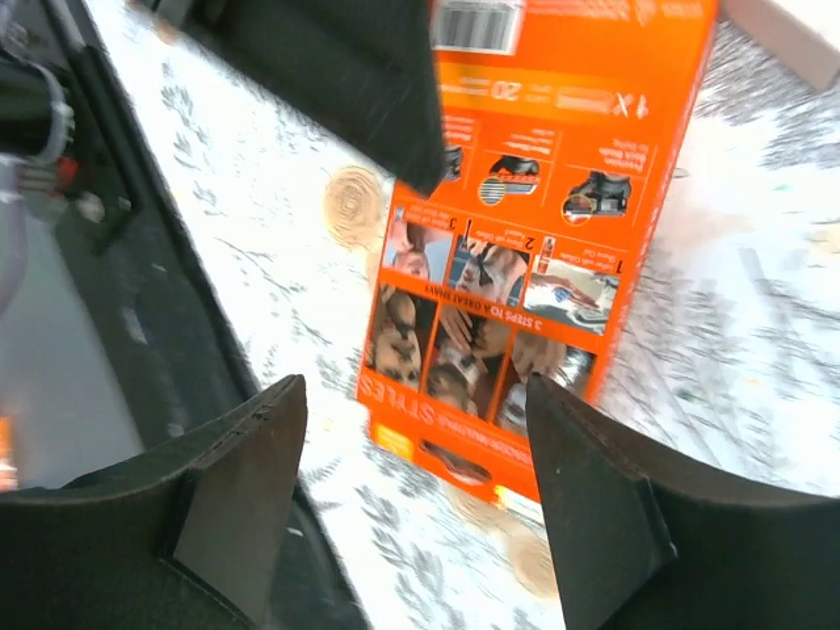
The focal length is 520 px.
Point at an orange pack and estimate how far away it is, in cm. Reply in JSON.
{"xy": [508, 272], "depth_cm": 18.8}
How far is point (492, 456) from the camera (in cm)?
20.3
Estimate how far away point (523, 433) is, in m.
0.195
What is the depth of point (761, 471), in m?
0.177
